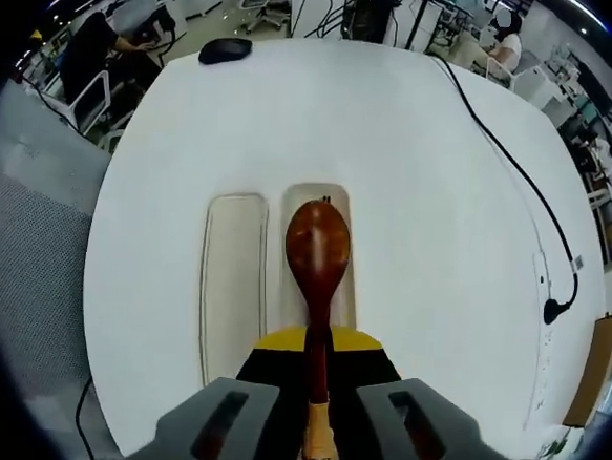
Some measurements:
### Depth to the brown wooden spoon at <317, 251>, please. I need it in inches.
roughly 5 in

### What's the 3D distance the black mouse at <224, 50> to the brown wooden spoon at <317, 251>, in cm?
roughly 37 cm

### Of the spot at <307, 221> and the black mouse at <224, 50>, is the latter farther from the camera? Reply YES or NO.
YES

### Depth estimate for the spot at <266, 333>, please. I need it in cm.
roughly 15 cm

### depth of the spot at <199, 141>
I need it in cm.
roughly 21 cm

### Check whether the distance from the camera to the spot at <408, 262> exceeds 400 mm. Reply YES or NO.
NO

